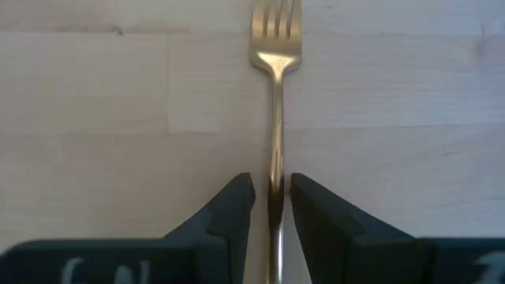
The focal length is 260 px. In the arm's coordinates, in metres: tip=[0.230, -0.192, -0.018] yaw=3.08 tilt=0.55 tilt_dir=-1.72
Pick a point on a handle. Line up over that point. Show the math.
Handle: pixel (276, 178)
Where the gripper would land: (276, 185)
Gap right in the image ≈ 0.001 m
Gap up in the image ≈ 0.002 m
Image right, in the arm's axes = (cos(yaw), sin(yaw)) = (cos(3.08), sin(3.08)) = (-0.998, 0.062)
Image up, in the arm's axes = (-sin(yaw), cos(yaw)) = (-0.062, -0.998)
Move = gap right × image right + gap up × image up = 0.001 × (-0.998, 0.062) + 0.002 × (-0.062, -0.998) = (-0.001, -0.002) m
New position = tip + move = (0.230, -0.192) + (-0.001, -0.002) = (0.229, -0.194) m
Distance to move = √((-0.001)² + (-0.002)²) = 0.002 m
Lined up to begin with (within 0.02 m)? 0.002 < 0.02, so yes
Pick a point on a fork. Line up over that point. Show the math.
Fork: pixel (276, 28)
Where the gripper would land: (276, 185)
Gap right in the image ≈ 0.001 m
Gap up in the image ≈ 0.069 m
Image right, in the arm's axes = (cos(yaw), sin(yaw)) = (cos(3.08), sin(3.08)) = (-0.998, 0.062)
Image up, in the arm's axes = (-sin(yaw), cos(yaw)) = (-0.062, -0.998)
Move = gap right × image right + gap up × image up = 0.001 × (-0.998, 0.062) + 0.069 × (-0.062, -0.998) = (-0.005, -0.069) m
New position = tip + move = (0.230, -0.192) + (-0.005, -0.069) = (0.225, -0.261) m
Distance to move = √((-0.005)² + (-0.069)²) = 0.069 m
Lined up to begin with (within 0.02 m)? 0.069 ≥ 0.02, so no
